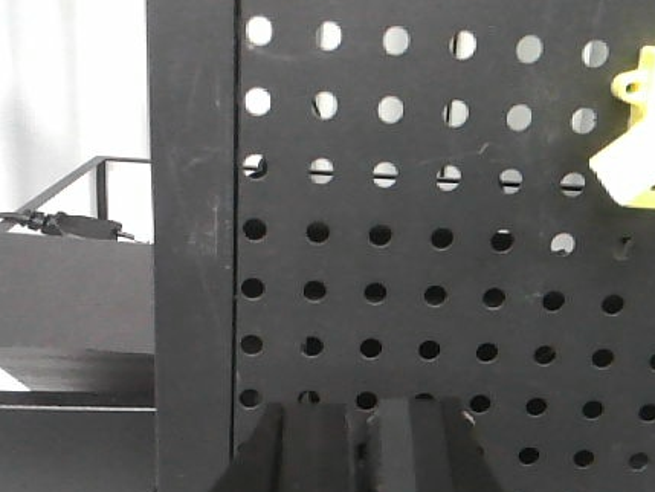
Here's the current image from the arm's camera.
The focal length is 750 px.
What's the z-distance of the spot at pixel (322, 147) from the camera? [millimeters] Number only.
183
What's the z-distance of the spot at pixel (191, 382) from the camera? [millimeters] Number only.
201
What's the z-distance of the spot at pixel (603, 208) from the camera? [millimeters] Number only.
188
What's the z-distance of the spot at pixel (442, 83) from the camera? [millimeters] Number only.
179
